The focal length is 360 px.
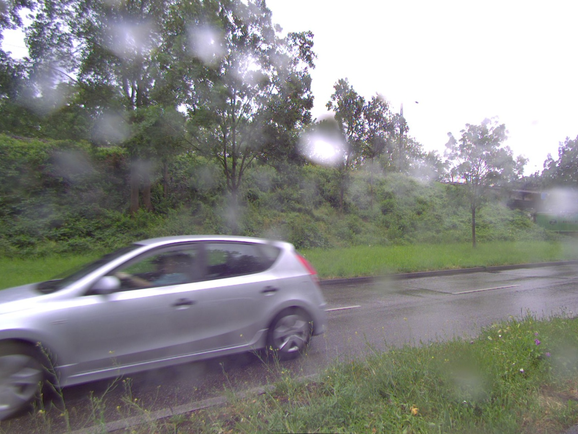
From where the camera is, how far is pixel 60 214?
15304mm

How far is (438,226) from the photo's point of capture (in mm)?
25157

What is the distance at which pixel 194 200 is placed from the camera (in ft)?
63.2

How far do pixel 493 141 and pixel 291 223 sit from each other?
1219 centimetres

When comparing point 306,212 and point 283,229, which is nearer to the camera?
point 283,229

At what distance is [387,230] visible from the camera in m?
21.5

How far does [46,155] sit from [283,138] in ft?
46.8

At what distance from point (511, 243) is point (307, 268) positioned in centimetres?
2324

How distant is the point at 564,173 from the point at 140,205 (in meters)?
30.8

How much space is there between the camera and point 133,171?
17.8 m

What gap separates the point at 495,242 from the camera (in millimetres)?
22752

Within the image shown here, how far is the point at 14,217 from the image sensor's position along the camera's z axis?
13.9 metres

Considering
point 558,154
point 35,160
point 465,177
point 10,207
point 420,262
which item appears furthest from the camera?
point 558,154

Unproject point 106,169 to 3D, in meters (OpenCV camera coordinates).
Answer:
(-9.87, -2.46, 20.05)

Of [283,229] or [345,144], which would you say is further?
[345,144]

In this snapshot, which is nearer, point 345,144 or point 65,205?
point 65,205

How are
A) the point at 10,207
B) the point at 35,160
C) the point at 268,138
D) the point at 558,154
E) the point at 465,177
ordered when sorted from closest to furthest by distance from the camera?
the point at 268,138, the point at 10,207, the point at 35,160, the point at 465,177, the point at 558,154

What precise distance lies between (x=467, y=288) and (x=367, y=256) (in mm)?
5200

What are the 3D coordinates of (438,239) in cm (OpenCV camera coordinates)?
(965, 139, 2234)

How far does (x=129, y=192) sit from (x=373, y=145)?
1611 cm

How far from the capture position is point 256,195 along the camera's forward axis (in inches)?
863

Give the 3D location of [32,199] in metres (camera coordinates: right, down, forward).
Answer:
(-10.91, -0.71, 15.91)

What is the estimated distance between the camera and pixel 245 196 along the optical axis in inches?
837
